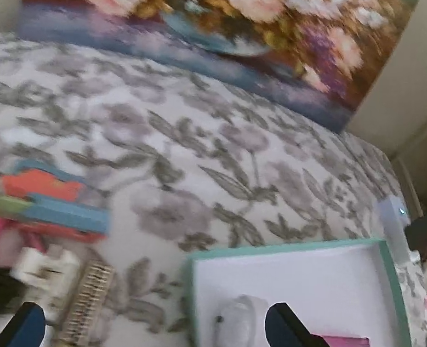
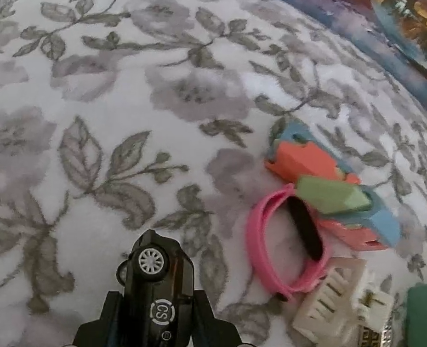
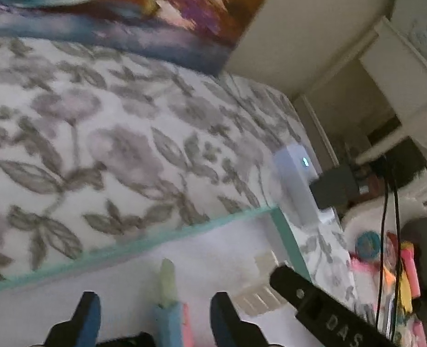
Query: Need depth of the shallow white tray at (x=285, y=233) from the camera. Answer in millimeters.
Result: 288 millimeters.
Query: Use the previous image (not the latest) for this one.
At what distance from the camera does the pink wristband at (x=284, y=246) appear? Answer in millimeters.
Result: 166 millimeters.
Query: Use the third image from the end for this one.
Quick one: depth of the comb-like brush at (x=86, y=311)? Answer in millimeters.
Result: 160 millimeters.
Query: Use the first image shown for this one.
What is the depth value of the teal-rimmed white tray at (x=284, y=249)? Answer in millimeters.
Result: 254 millimeters.
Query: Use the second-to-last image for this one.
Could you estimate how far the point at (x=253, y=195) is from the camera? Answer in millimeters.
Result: 175 millimeters.
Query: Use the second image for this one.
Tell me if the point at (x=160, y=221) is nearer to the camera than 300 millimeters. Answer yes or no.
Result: Yes.
